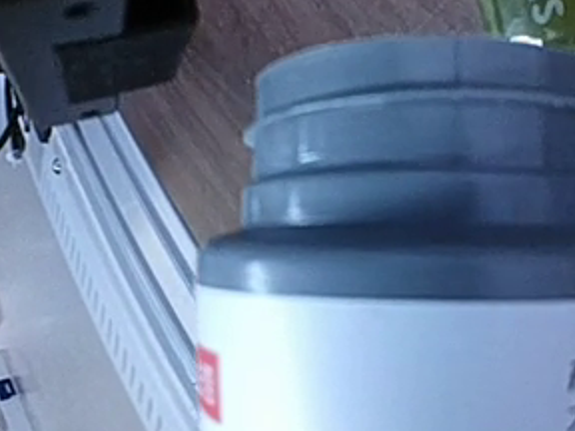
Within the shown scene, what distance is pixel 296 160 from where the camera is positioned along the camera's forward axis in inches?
2.53

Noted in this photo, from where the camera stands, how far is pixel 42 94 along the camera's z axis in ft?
0.259

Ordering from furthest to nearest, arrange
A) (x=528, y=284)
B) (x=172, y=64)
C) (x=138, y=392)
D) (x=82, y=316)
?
(x=82, y=316), (x=138, y=392), (x=172, y=64), (x=528, y=284)

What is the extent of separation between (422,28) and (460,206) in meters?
0.119

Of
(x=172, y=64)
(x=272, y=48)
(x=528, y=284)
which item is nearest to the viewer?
(x=528, y=284)

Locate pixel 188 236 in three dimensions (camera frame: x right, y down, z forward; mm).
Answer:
(-41, 8, 279)

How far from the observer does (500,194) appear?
55 millimetres

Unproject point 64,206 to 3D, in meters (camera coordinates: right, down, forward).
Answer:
(-0.140, -0.007, 0.412)

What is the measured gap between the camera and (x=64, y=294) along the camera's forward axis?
438 mm

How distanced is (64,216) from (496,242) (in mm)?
393

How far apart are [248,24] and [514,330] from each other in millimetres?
195

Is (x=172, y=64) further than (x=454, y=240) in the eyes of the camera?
Yes

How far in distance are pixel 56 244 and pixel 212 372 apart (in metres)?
0.403

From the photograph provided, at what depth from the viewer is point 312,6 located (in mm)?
198

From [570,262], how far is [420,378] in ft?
0.049

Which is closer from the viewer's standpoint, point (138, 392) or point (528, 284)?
point (528, 284)

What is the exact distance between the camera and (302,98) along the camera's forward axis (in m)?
0.064

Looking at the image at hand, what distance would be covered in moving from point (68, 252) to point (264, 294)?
38.3 centimetres

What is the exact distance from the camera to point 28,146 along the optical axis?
47.2 cm

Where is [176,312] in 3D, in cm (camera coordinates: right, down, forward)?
(-5.0, 4.2, 29.6)

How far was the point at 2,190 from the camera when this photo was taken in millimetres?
577

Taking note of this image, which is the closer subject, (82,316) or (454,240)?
(454,240)

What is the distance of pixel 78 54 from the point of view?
0.221 ft
